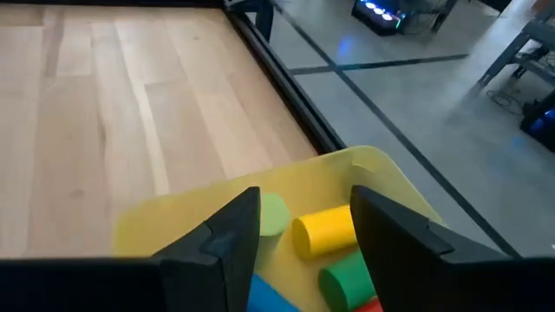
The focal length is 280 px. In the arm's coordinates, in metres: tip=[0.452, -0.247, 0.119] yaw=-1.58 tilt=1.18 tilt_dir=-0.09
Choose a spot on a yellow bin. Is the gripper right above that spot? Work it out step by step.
Yellow bin: pixel (173, 217)
Spot straight below the gripper: (264, 294)
Error right in the picture ≈ -0.059 m
Error up in the picture ≈ 0.029 m
Picture right, in the arm's axes = (cos(yaw), sin(yaw)) = (cos(-1.58), sin(-1.58)) = (-0.009, -1.000)
Picture up, in the arm's axes = (-sin(yaw), cos(yaw)) = (1.000, -0.009)
Move = error right · picture right + error up · picture up = -0.059 · (-0.009, -1.000) + 0.029 · (1.000, -0.009) = (0.030, 0.059) m
Goal = tip + move = (0.452, -0.247) + (0.030, 0.059) = (0.482, -0.188) m
Length of the move = √(0.030² + 0.059²) = 0.066 m
Lined up (within 0.02 m)? 0.066 ≥ 0.02, so no
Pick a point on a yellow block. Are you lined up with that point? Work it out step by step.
Yellow block: pixel (323, 232)
Spot straight below the gripper: (264, 294)
Error right in the picture ≈ 0.042 m
Error up in the picture ≈ 0.046 m
Picture right, in the arm's axes = (cos(yaw), sin(yaw)) = (cos(-1.58), sin(-1.58)) = (-0.009, -1.000)
Picture up, in the arm's axes = (-sin(yaw), cos(yaw)) = (1.000, -0.009)
Move = error right · picture right + error up · picture up = 0.042 · (-0.009, -1.000) + 0.046 · (1.000, -0.009) = (0.046, -0.042) m
Goal = tip + move = (0.452, -0.247) + (0.046, -0.042) = (0.498, -0.289) m
Length of the move = √(0.046² + (-0.042)²) = 0.062 m
Lined up (within 0.02 m)? 0.062 ≥ 0.02, so no
